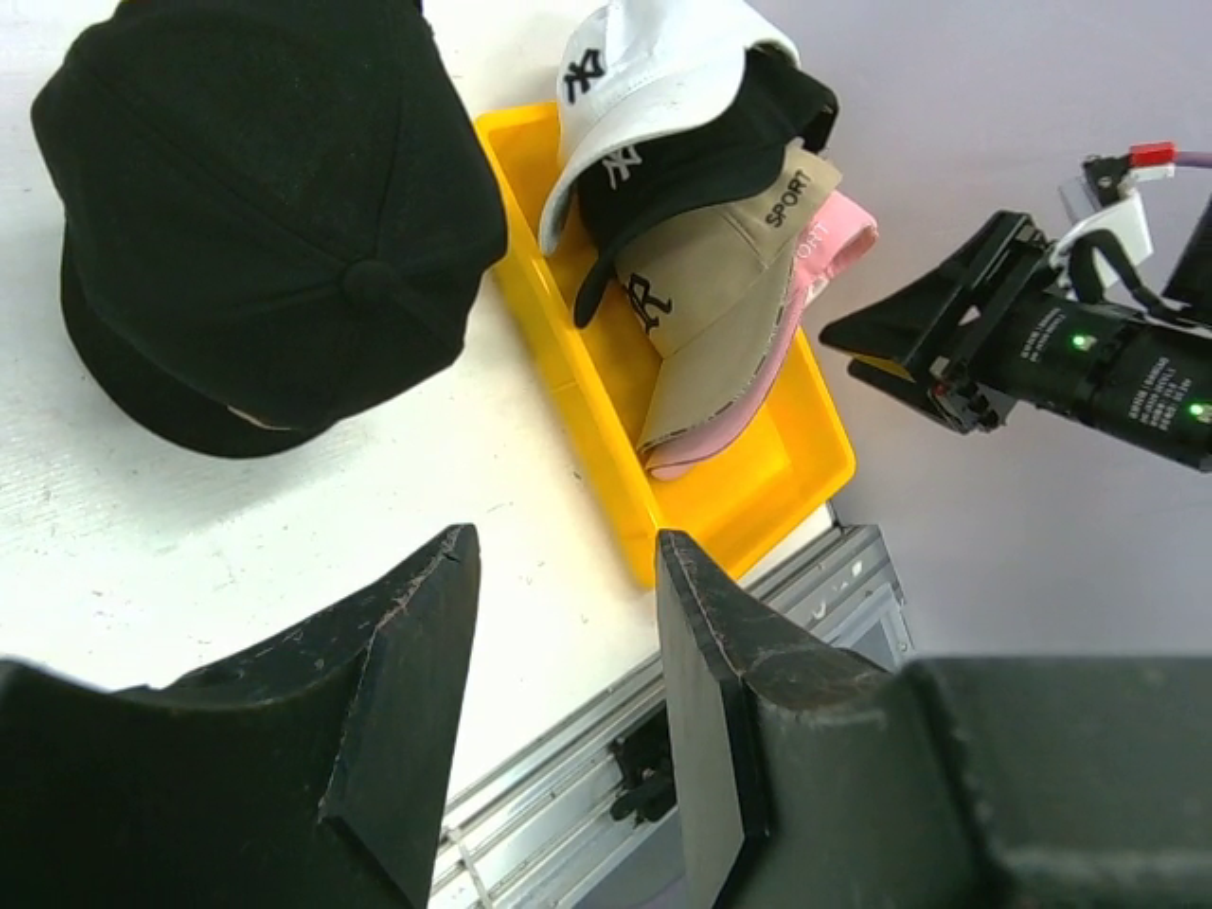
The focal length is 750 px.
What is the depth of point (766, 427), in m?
0.699
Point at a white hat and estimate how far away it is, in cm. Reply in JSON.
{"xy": [654, 67], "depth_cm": 46.5}
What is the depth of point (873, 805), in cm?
4.6
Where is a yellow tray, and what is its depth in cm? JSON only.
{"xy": [743, 500], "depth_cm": 66.5}
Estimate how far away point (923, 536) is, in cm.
74.8
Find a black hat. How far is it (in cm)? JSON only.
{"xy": [271, 175], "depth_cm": 22.6}
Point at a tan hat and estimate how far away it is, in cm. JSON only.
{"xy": [705, 279], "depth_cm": 50.6}
